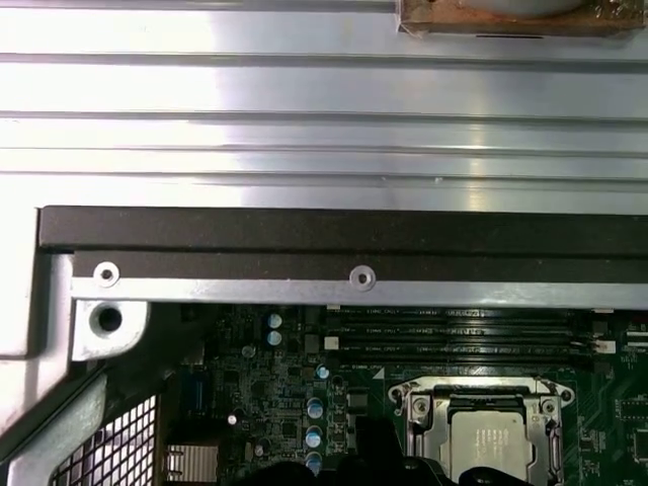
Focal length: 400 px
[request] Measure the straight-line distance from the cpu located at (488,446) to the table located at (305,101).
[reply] 0.229 m
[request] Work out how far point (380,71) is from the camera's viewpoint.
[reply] 0.263 m
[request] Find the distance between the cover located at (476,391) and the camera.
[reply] 0.216 m
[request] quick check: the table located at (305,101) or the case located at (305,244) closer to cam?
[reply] the case
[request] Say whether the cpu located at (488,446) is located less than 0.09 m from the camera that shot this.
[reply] no
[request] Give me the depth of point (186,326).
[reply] 0.144 m
